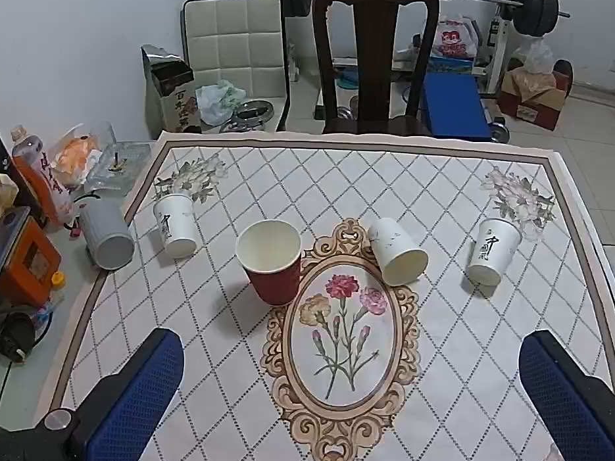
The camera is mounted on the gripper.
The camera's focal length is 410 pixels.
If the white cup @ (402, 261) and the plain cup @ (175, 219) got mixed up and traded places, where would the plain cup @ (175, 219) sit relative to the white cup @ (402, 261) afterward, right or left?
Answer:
right
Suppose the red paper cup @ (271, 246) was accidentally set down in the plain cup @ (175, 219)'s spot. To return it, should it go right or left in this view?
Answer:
right
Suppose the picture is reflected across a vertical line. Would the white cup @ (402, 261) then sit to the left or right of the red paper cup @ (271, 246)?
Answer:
left
